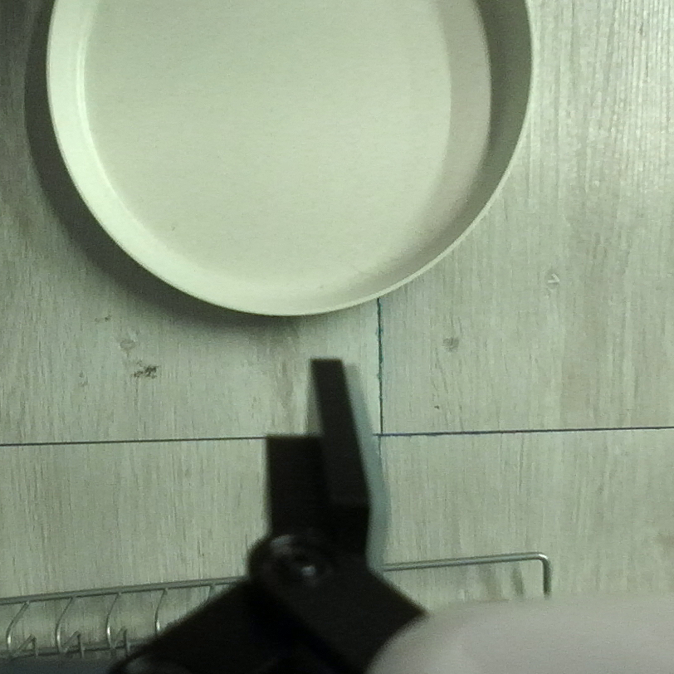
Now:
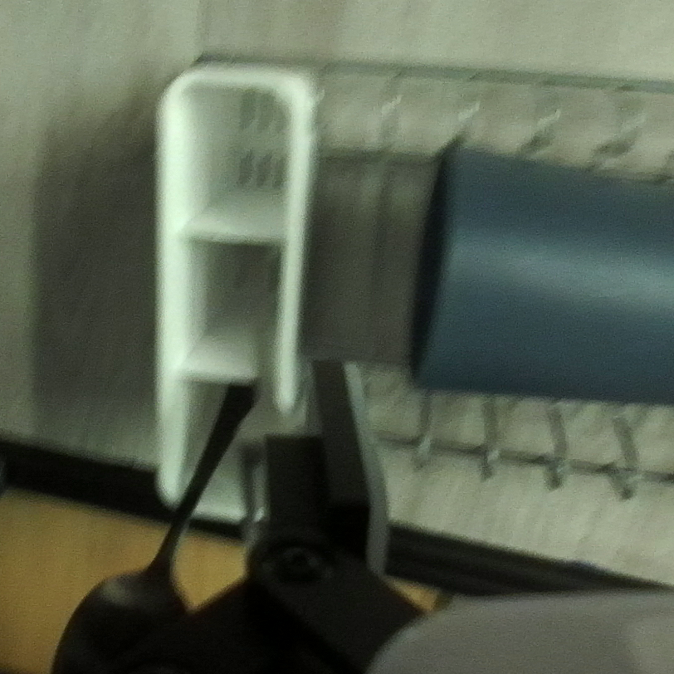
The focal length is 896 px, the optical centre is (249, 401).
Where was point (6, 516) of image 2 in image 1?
out of view
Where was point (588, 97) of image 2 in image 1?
[124, 593]
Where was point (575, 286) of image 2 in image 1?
out of view
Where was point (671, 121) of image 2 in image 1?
[181, 599]
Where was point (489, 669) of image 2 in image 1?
on the gripper
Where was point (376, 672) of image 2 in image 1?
on the gripper
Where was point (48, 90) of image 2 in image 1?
out of view
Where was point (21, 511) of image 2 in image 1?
out of view
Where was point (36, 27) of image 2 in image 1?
out of view
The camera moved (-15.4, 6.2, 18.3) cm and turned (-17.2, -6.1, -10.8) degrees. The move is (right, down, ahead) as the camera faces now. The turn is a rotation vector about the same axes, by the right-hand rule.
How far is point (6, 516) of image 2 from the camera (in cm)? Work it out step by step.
Match in image 1: out of view, so can't triangulate
Depth ≈ 46.7 cm
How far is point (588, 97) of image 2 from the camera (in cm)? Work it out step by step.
Match in image 1: (124, 593)
Lens distortion: small
With the camera's turn undone = (124, 593) rotated by (17.2, 6.1, 10.8) degrees = (214, 305)
Disparity in x = 214 - 588 = -374 px
Pixels from centre = 214 - 249 = -35 px
Depth = (focal length × move right - pixels from centre × move ahead) / disparity = (896 × (-15.4) - (-35) × 18.3) / (-374) = (-13798.4 - (-640.5)) / (-374) = -13157.9 / (-374) = 35.2 cm
